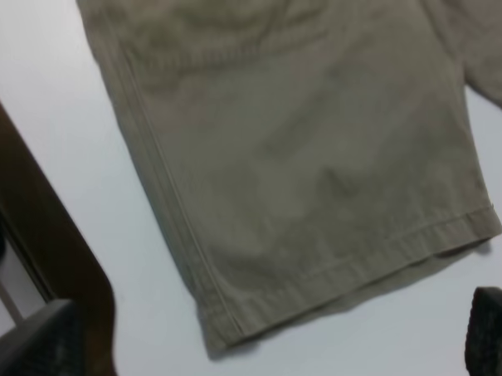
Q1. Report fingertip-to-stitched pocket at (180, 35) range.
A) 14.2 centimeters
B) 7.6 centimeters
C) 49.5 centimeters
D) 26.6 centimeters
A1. D) 26.6 centimeters

